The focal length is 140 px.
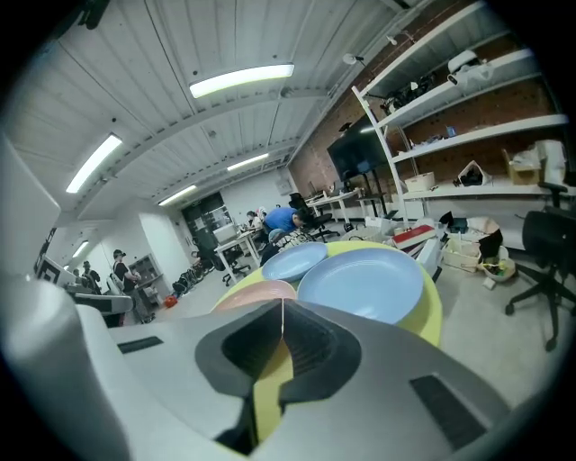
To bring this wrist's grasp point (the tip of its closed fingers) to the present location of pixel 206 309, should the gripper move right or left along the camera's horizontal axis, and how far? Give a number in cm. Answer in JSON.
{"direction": "left", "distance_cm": 127.0}

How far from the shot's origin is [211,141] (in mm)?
2375

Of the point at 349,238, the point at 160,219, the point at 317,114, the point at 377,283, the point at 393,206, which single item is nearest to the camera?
the point at 377,283

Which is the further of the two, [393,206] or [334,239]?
[334,239]

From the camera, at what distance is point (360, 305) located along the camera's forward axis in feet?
0.716

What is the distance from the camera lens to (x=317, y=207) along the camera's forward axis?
3596 mm

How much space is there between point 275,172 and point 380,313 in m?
5.332

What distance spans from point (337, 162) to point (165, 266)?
15.422 feet

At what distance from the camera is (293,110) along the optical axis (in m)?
2.372

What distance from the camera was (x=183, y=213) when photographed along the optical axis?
14.765 ft

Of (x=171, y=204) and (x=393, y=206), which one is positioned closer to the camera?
(x=393, y=206)

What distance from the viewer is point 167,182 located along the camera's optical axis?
2.858 m

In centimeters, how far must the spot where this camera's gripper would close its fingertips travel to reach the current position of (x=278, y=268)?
42.1

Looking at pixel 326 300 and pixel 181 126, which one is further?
pixel 181 126

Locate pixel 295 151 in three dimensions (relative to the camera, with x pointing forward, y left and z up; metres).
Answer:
(3.987, -0.340, 2.639)

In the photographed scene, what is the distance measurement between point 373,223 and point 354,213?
1.698 metres

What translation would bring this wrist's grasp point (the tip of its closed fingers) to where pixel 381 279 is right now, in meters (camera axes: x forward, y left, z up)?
(0.143, -0.214, -0.046)

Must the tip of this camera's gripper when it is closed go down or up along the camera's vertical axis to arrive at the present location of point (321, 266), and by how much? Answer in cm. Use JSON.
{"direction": "down", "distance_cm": 3.5}

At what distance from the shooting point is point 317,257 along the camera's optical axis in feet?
1.563

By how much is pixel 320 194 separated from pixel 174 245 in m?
4.756

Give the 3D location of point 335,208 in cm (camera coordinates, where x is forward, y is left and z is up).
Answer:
(354.5, -136.8, 68.3)

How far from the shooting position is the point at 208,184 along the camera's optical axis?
402.1 centimetres

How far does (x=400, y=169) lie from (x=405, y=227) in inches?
38.30

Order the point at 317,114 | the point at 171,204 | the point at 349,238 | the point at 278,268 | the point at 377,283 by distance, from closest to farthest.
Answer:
the point at 377,283 → the point at 278,268 → the point at 349,238 → the point at 317,114 → the point at 171,204

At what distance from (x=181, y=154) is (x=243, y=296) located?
10.952ft

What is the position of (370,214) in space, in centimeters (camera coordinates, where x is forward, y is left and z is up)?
(249.3, -173.9, 38.2)

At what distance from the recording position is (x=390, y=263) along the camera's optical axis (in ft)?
0.875
